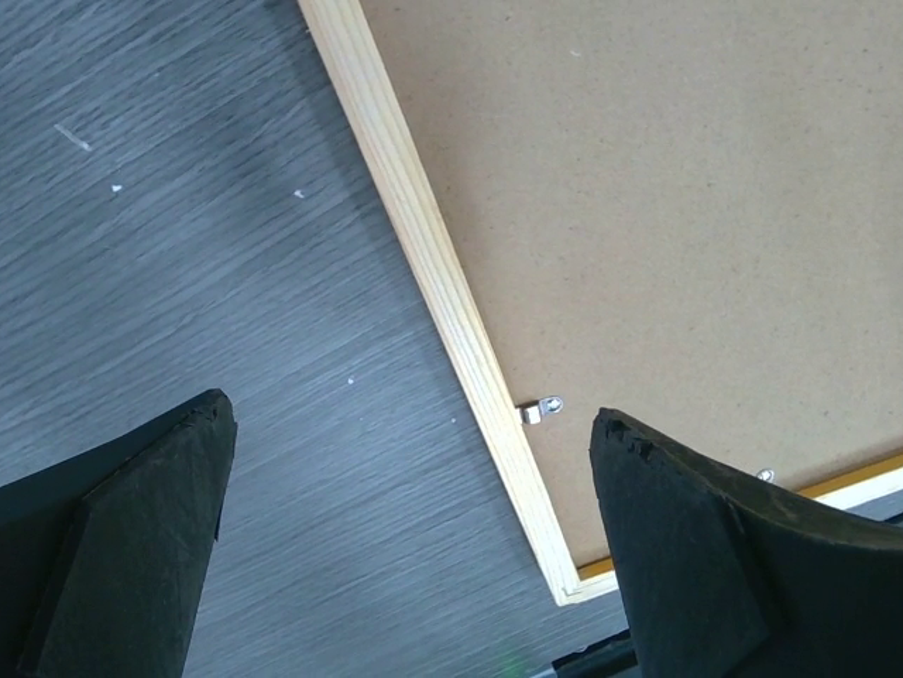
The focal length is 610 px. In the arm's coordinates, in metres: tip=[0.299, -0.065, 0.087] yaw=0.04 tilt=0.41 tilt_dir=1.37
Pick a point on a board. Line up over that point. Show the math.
Board: at (703, 187)
Where the gripper would land: (395, 293)
Gap right in the image ≈ 0.108 m
Gap up in the image ≈ 0.037 m
Image right, in the arm's axes = (cos(yaw), sin(yaw)) = (cos(0.04), sin(0.04)) = (0.999, 0.040)
Image up, in the arm's axes = (-sin(yaw), cos(yaw)) = (-0.040, 0.999)
Move = gap right × image right + gap up × image up = 0.108 × (0.999, 0.040) + 0.037 × (-0.040, 0.999) = (0.106, 0.041) m
Goal = tip + move = (0.299, -0.065) + (0.106, 0.041) = (0.405, -0.024) m
Length of the move = √(0.106² + 0.041²) = 0.114 m
Lined up to begin with (within 0.02 m)? 0.114 ≥ 0.02, so no
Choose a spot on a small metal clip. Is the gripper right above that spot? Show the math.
Small metal clip: at (545, 406)
Where the gripper would land: (395, 293)
Gap right in the image ≈ 0.060 m
Gap up in the image ≈ -0.052 m
Image right, in the arm's axes = (cos(yaw), sin(yaw)) = (cos(0.04), sin(0.04)) = (0.999, 0.040)
Image up, in the arm's axes = (-sin(yaw), cos(yaw)) = (-0.040, 0.999)
Move = gap right × image right + gap up × image up = 0.060 × (0.999, 0.040) + (-0.052) × (-0.040, 0.999) = (0.062, -0.050) m
Goal = tip + move = (0.299, -0.065) + (0.062, -0.050) = (0.361, -0.115) m
Length of the move = √(0.062² + (-0.050)²) = 0.080 m
Lined up (within 0.02 m)? 0.080 ≥ 0.02, so no
